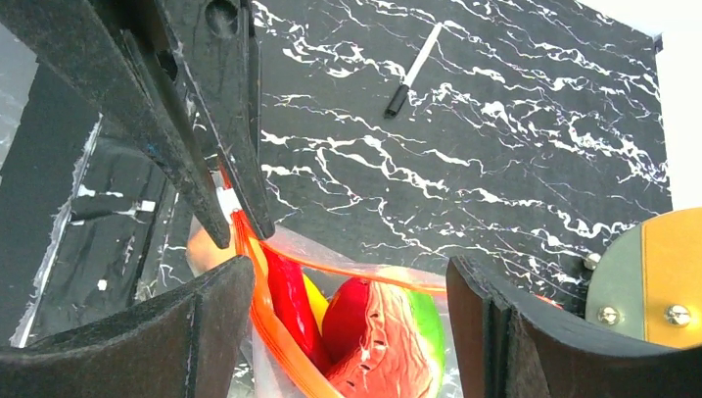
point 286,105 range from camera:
45.7 centimeters
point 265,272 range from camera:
17.1 centimeters
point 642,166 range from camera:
63.6 centimeters
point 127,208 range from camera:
37.9 centimeters
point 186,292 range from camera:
10.6 centimeters
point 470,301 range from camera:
11.4 centimeters
